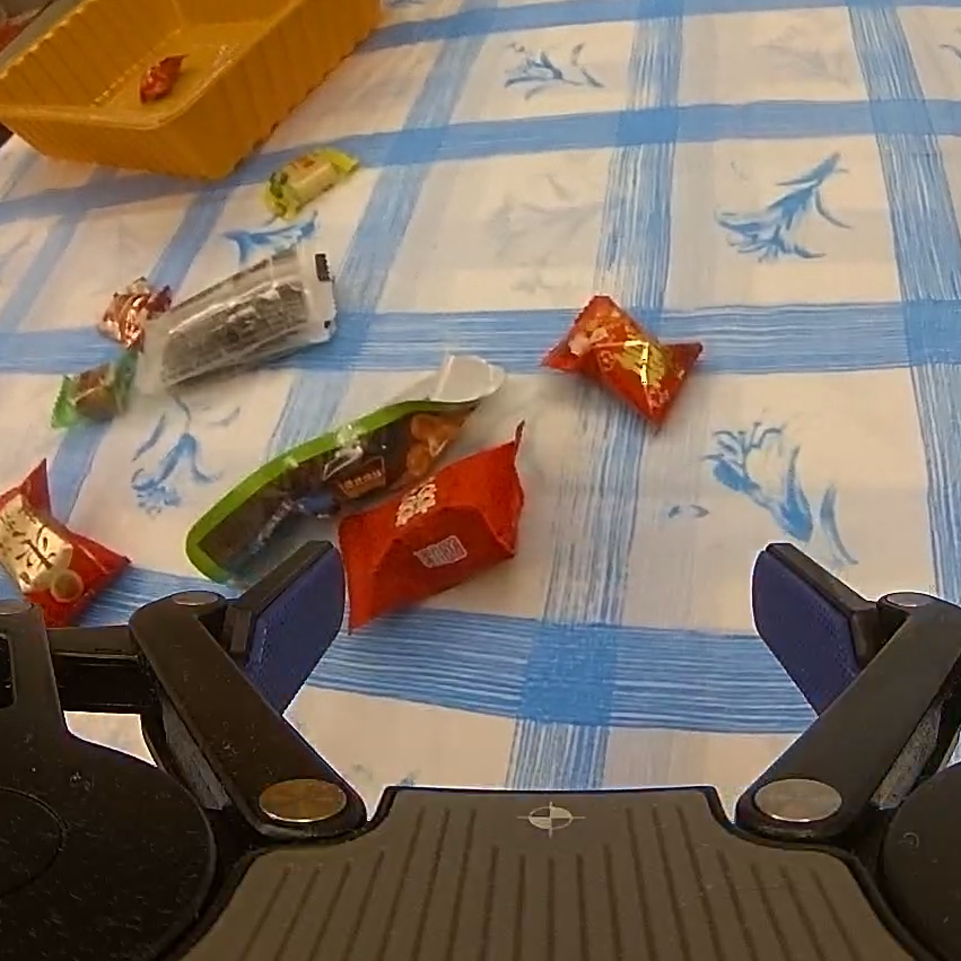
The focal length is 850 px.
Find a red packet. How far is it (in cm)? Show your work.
Location: (447, 529)
Endpoints: (415, 484), (465, 579)
Size in pixels = √((465 - 415)² + (579 - 484)²) = 107 px
Real size ≈ 3.1 cm
Depth = focal length · real size / size in pixels = 850 · 3.1 / 107 = 24.6 cm
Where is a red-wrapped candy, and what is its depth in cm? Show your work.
Location: (604, 344)
Endpoints: (572, 327), (680, 386)
Size in pixels = √((680 - 572)² + (386 - 327)²) = 123 px
Real size ≈ 4.1 cm
Depth = focal length · real size / size in pixels = 850 · 4.1 / 123 = 28.3 cm
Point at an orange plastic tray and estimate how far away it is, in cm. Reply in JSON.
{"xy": [221, 14], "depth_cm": 55.7}
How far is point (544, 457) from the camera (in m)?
0.27
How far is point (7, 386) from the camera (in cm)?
35.7
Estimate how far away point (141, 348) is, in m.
0.32
